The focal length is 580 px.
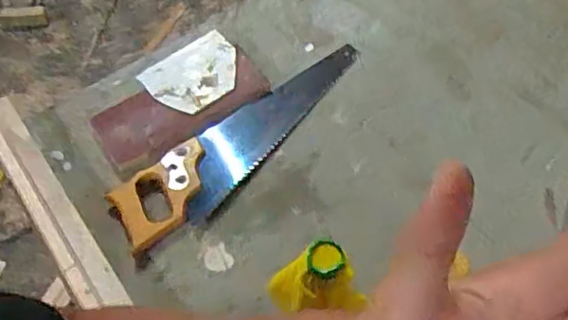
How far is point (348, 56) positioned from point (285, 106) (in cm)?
14.0

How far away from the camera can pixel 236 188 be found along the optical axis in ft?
2.39

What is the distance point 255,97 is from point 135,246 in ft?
0.82

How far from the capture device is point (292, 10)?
876mm

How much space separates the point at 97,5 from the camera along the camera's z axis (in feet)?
7.12

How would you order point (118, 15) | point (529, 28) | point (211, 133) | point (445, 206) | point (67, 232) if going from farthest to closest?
point (118, 15) > point (529, 28) > point (211, 133) > point (67, 232) > point (445, 206)

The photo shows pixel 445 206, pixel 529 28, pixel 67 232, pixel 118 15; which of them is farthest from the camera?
pixel 118 15

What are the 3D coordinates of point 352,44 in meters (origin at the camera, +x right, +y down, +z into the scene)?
(0.102, -0.172, 0.859)

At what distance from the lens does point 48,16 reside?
2.15 meters

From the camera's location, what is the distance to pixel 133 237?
69.5 centimetres

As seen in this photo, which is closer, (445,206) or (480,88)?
(445,206)

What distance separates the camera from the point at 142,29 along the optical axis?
84.23 inches

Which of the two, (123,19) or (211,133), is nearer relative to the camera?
(211,133)

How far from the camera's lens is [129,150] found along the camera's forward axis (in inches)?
29.70

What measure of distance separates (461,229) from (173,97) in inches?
24.90

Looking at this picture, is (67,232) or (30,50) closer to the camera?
(67,232)

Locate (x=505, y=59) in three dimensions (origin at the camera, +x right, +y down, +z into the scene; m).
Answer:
(0.313, -0.143, 0.822)

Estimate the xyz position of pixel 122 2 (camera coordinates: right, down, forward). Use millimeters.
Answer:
(-609, -595, 2185)

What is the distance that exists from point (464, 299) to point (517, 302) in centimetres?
2.3

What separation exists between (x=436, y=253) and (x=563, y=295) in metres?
0.08

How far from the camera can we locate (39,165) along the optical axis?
75.1 centimetres

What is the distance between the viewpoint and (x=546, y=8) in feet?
2.87

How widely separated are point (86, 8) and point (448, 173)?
222.5cm
